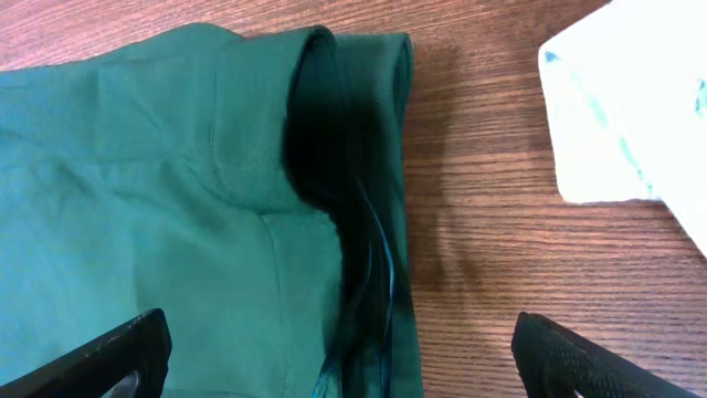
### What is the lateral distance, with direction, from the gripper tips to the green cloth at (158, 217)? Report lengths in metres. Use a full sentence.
Taken left-right from the claw, the green cloth at (158, 217) is located 0.097 metres left.

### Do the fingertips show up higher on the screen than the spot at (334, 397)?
Yes.

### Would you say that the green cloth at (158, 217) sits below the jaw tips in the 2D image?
No.

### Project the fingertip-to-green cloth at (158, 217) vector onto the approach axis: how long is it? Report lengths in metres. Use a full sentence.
Depth-wise, along the approach, the green cloth at (158, 217) lies in front of the fingers by 0.087 metres.

